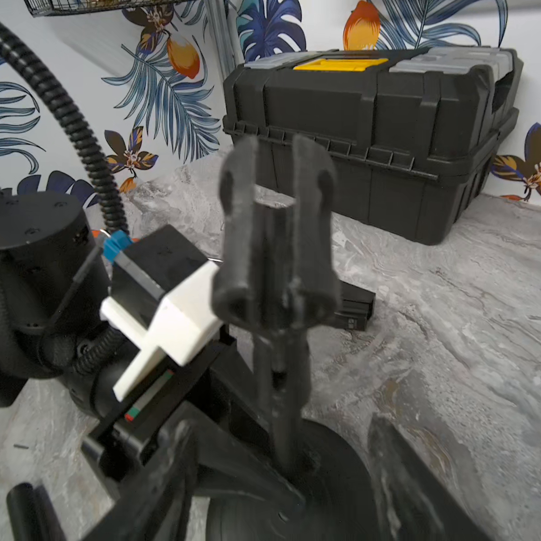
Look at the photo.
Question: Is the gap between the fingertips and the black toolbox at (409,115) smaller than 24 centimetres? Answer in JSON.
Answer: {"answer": false}

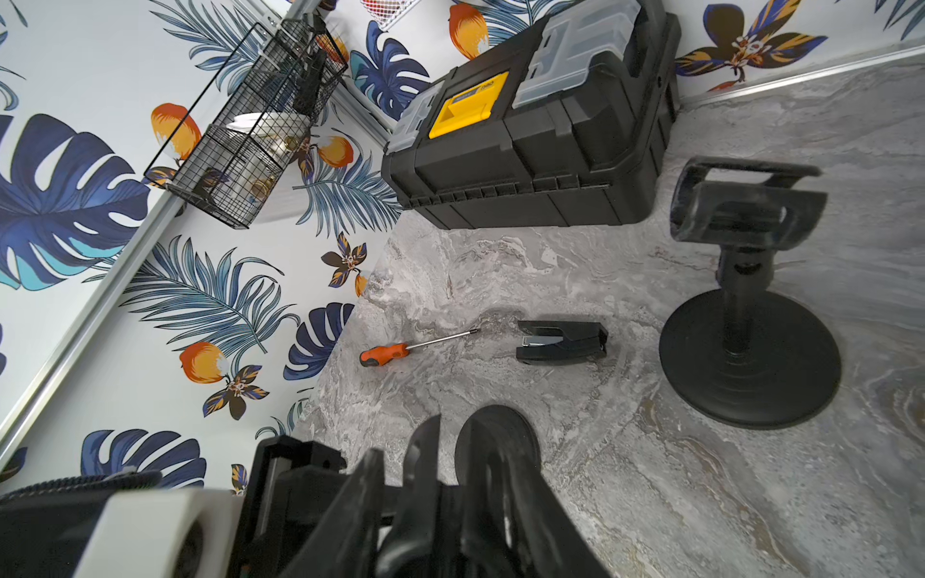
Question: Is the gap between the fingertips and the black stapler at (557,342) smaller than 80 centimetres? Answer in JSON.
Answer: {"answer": true}

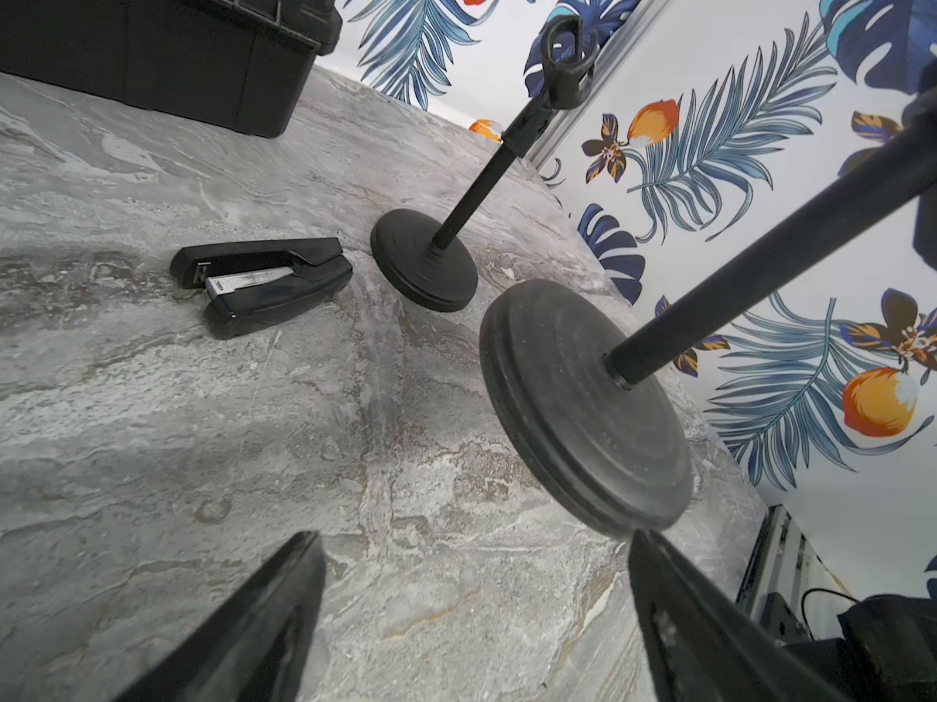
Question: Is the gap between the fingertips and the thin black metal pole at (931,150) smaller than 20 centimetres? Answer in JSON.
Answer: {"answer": true}

